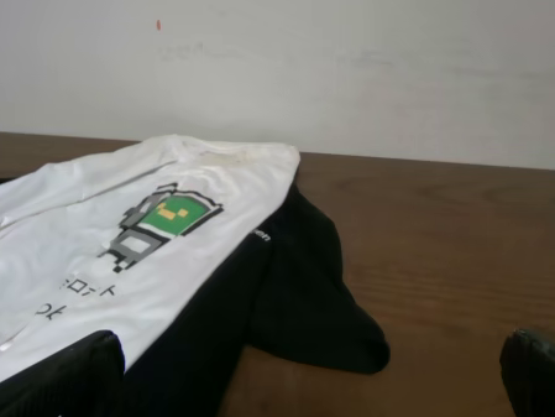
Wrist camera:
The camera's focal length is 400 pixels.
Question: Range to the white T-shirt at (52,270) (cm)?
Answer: The depth is 35.0 cm.

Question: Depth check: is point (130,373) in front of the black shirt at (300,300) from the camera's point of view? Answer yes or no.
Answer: yes

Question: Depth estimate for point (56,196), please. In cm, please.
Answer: Close to 43.6 cm.

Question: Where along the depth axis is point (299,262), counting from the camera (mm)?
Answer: It's 356 mm away.

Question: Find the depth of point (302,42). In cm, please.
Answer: I'd say 54.1 cm.

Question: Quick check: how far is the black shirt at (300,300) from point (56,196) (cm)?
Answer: 28.5 cm or so.

